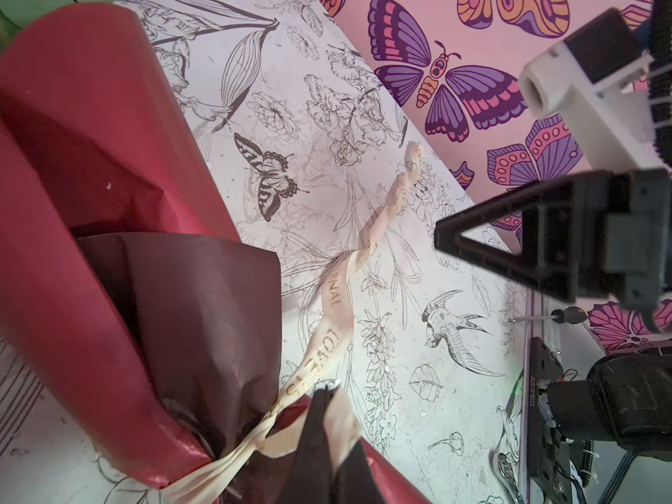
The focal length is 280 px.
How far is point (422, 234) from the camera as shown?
40.1 cm

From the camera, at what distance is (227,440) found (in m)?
0.12

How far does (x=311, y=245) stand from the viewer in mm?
277

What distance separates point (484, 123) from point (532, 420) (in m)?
0.45

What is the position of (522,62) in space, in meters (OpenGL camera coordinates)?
(0.302, 0.288, -0.461)

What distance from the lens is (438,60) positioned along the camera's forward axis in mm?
513

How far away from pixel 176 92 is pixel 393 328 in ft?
0.98

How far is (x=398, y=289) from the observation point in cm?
32.8

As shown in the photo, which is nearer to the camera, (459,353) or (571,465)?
(459,353)

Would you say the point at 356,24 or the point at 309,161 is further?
the point at 356,24

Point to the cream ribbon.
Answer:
[337,305]

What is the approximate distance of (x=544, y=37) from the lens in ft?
1.42

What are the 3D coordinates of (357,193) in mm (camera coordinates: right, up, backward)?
(26, 68, -352)

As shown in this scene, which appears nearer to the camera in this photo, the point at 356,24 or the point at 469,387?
the point at 469,387

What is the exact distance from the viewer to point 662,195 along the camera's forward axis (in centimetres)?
13.2

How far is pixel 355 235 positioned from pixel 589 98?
210 mm

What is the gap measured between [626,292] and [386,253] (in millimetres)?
215

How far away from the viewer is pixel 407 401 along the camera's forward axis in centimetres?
27.3
